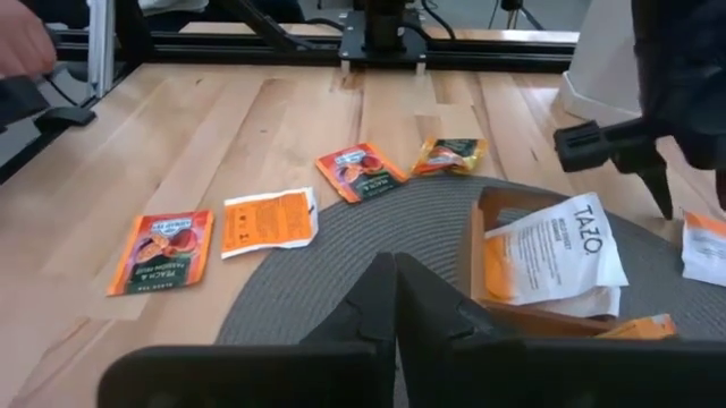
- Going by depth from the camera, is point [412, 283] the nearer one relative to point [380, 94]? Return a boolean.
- true
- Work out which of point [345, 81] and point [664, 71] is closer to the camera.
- point [664, 71]
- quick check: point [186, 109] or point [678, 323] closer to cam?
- point [678, 323]
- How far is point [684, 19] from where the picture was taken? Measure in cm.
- 22.8 centimetres
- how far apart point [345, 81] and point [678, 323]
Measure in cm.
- 42.9 centimetres
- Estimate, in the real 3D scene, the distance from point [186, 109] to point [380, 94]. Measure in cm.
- 24.1 centimetres
